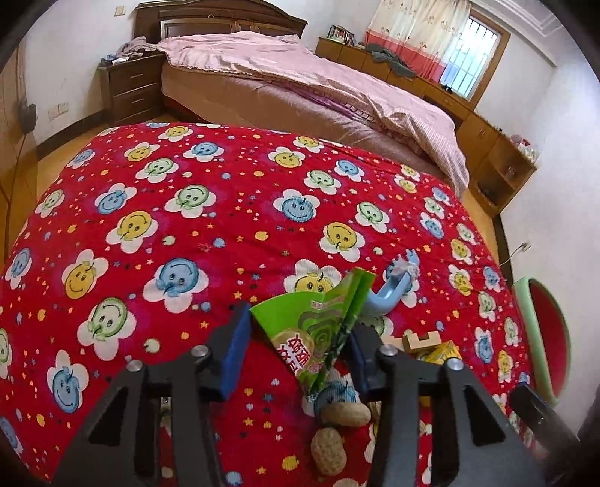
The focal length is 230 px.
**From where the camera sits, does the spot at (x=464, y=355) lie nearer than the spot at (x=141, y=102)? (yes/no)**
Yes.

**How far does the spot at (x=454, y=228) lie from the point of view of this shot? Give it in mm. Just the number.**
249

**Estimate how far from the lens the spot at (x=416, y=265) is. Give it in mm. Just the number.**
155

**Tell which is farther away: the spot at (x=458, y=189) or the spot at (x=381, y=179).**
spot at (x=458, y=189)

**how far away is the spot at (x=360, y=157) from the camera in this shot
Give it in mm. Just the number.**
277

